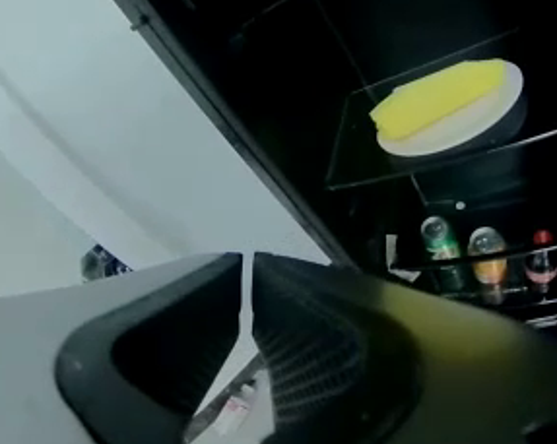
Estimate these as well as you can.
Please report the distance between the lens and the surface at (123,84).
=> The z-distance from the camera to the surface at (123,84) is 51.8 cm.
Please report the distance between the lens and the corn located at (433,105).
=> The z-distance from the camera to the corn located at (433,105) is 26.6 cm.
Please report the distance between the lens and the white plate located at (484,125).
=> The z-distance from the camera to the white plate located at (484,125) is 24.6 cm.
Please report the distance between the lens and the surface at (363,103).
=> The z-distance from the camera to the surface at (363,103) is 42.7 cm.
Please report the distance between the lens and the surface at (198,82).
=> The z-distance from the camera to the surface at (198,82) is 23.3 cm.
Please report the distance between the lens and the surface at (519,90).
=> The z-distance from the camera to the surface at (519,90) is 23.4 cm.
